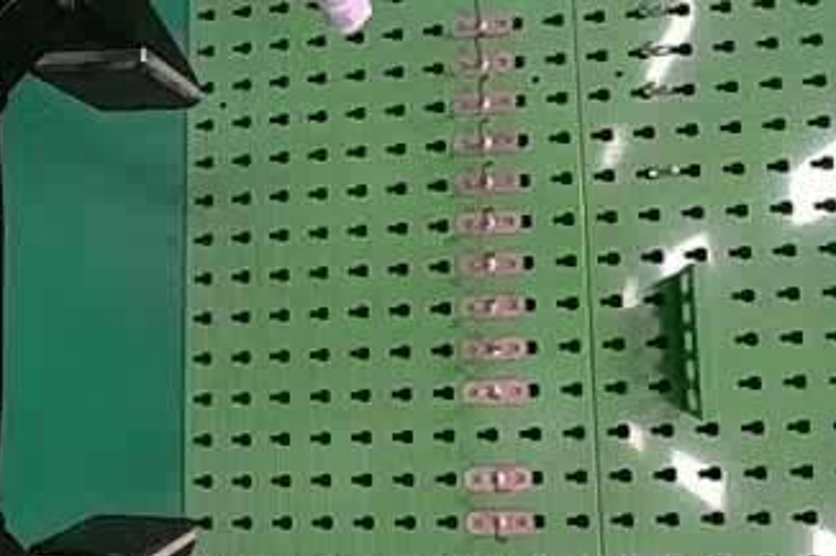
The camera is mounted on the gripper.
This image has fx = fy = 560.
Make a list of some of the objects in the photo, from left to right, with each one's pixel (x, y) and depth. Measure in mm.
pink plastic object: [485, 480], 637 mm
pink plastic object: [496, 523], 633 mm

